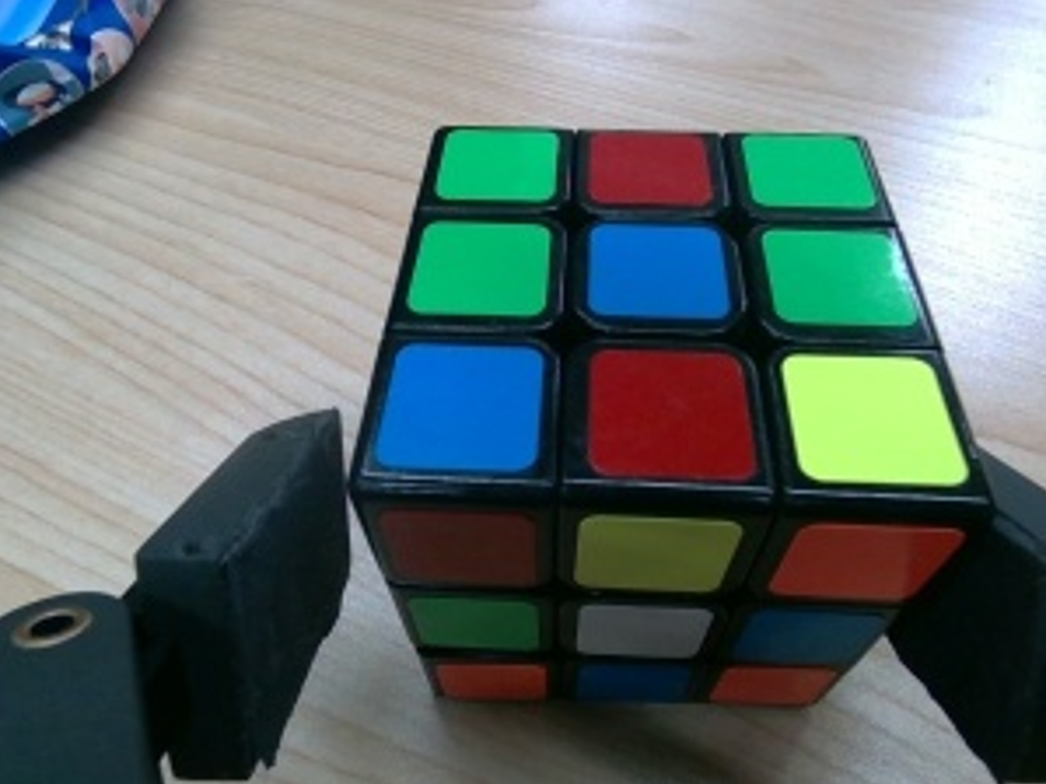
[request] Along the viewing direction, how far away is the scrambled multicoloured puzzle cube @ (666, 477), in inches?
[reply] 2.4 inches
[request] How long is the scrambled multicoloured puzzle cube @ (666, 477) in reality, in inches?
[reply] 2.9 inches
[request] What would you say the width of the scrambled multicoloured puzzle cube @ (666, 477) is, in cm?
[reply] 5.2 centimetres
